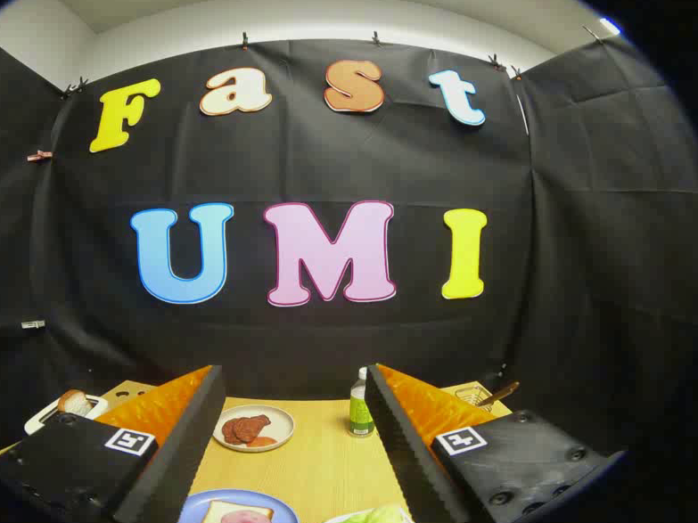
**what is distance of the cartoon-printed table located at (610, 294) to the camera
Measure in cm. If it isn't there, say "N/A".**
N/A

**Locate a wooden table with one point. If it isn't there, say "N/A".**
(320, 467)

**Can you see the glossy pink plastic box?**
No.

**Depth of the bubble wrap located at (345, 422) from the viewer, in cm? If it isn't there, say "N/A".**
N/A

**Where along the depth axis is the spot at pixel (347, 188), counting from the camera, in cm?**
~79.1 cm.

